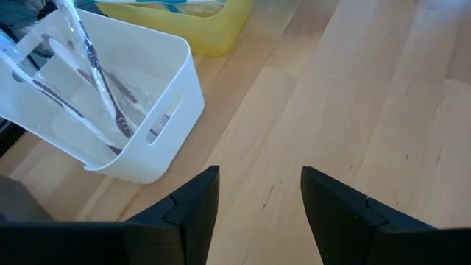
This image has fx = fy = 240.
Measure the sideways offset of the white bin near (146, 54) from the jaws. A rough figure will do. 11 cm left
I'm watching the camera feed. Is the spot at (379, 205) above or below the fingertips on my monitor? below
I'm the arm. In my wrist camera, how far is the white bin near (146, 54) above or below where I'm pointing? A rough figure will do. 5 cm up
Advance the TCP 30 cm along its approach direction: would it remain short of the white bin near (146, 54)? no
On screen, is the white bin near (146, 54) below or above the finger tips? above
